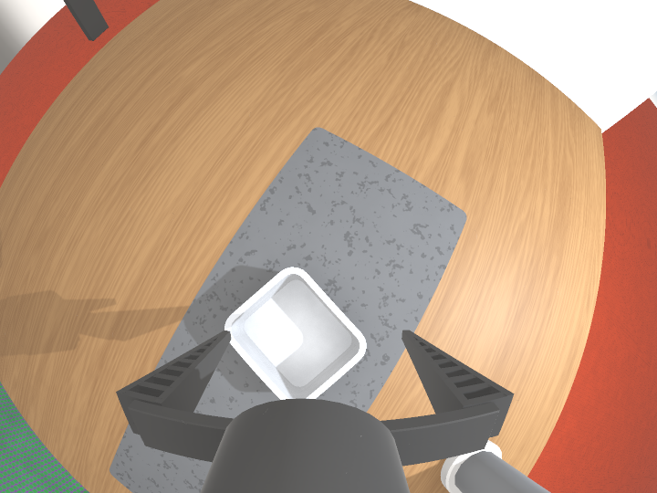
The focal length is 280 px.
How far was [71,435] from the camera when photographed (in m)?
0.24

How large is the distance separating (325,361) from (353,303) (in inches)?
2.89

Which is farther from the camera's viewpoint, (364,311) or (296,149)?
(296,149)

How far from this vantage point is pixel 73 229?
1.036ft

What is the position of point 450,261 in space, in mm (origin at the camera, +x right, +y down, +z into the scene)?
(155, 19, 338)

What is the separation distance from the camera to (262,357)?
0.921ft

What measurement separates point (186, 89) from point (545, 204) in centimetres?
62.3

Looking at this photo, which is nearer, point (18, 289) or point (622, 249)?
point (18, 289)

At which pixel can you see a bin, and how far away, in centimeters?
[295,336], 30.4 centimeters

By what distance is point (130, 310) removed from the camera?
0.30 metres

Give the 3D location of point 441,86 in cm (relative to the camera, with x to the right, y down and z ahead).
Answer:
(19.4, -27.5, 40.7)

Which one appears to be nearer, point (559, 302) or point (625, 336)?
point (559, 302)

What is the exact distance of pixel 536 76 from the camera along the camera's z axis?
17.80 inches

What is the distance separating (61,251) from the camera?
0.31 meters

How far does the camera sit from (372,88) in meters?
0.39

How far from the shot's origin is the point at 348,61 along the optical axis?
40.6cm

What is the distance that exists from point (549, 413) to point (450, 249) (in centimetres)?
32.4

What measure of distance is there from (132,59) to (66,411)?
0.66 metres
